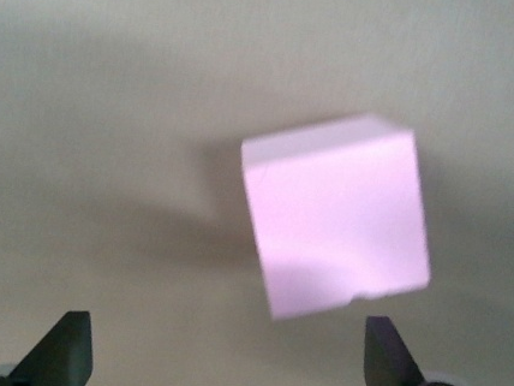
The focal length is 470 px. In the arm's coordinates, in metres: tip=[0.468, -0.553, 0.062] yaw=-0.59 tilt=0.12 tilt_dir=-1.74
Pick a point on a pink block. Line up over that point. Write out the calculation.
Pink block: at (333, 188)
Spot straight below the gripper: (230, 260)
Error right in the image ≈ 0.039 m
Error up in the image ≈ 0.050 m
Image right, in the arm's axes = (cos(yaw), sin(yaw)) = (cos(-0.59), sin(-0.59)) = (0.831, -0.556)
Image up, in the arm's axes = (-sin(yaw), cos(yaw)) = (0.556, 0.831)
Move = error right × image right + error up × image up = 0.039 × (0.831, -0.556) + 0.050 × (0.556, 0.831) = (0.060, 0.020) m
New position = tip + move = (0.468, -0.553) + (0.060, 0.020) = (0.528, -0.533) m
Length of the move = √(0.060² + 0.020²) = 0.063 m
Lined up before moving (within 0.02 m)? 0.063 ≥ 0.02, so no
